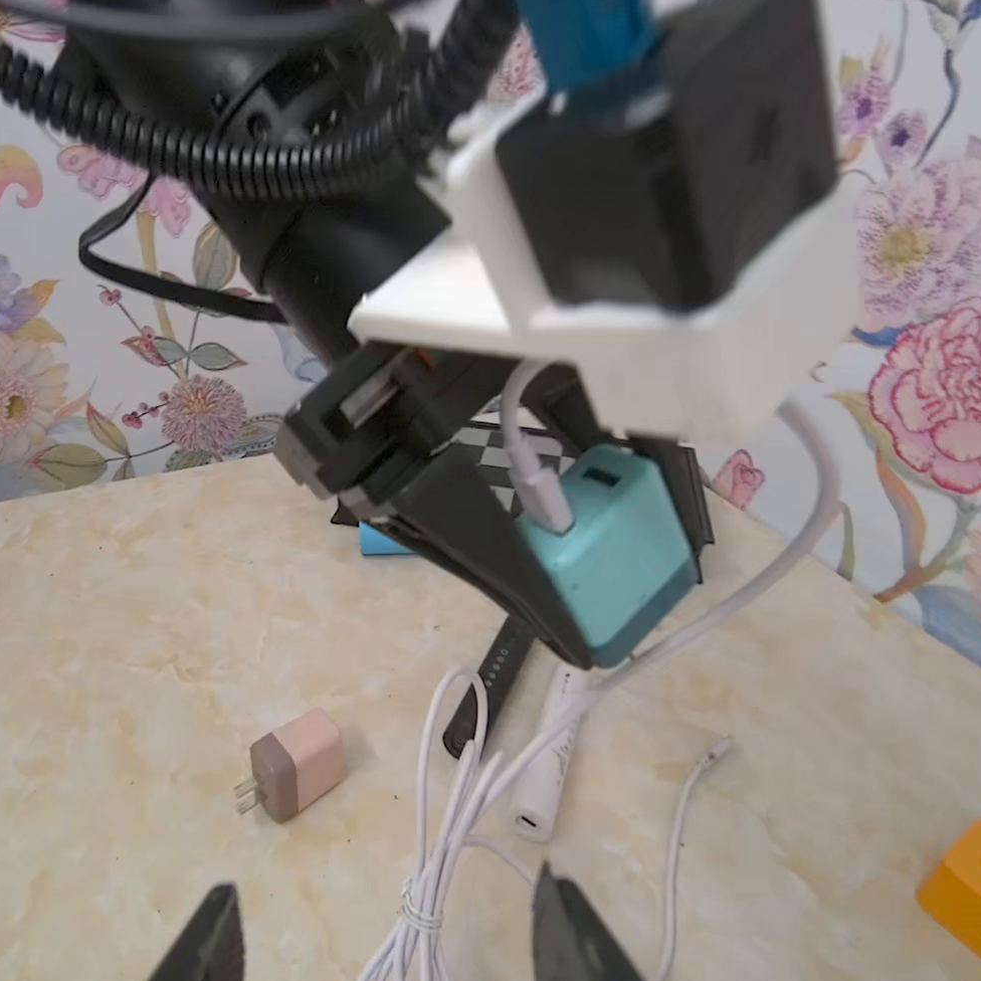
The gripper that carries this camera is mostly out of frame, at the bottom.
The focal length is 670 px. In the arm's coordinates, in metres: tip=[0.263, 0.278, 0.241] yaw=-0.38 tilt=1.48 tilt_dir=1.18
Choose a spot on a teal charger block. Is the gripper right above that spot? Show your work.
Teal charger block: pixel (608, 550)
Spot straight below the gripper: below the image
Gap right in the image ~ 0.052 m
Gap up in the image ~ 0.085 m
Image right, in the arm's axes = (cos(yaw), sin(yaw)) = (cos(-0.38), sin(-0.38)) = (0.929, -0.371)
Image up, in the arm's axes = (-sin(yaw), cos(yaw)) = (0.371, 0.929)
Move = gap right * image right + gap up * image up = 0.052 * (0.929, -0.371) + 0.085 * (0.371, 0.929) = (0.080, 0.060) m
Target = tip + move = (0.263, 0.278) + (0.080, 0.060) = (0.343, 0.338) m
Distance to move = sqrt(0.080**2 + 0.060**2) = 0.100 m
Lined up (within 0.02 m)? 0.100 >= 0.02, so no
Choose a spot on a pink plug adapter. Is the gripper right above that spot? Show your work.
Pink plug adapter: pixel (300, 766)
Spot straight below the gripper: below the image
Gap right in the image ~ -0.047 m
Gap up in the image ~ 0.191 m
Image right, in the arm's axes = (cos(yaw), sin(yaw)) = (cos(-0.38), sin(-0.38)) = (0.929, -0.371)
Image up, in the arm's axes = (-sin(yaw), cos(yaw)) = (0.371, 0.929)
Move = gap right * image right + gap up * image up = -0.047 * (0.929, -0.371) + 0.191 * (0.371, 0.929) = (0.027, 0.195) m
Target = tip + move = (0.263, 0.278) + (0.027, 0.195) = (0.290, 0.473) m
Distance to move = sqrt(0.027**2 + 0.195**2) = 0.197 m
Lined up (within 0.02 m)? 0.197 >= 0.02, so no
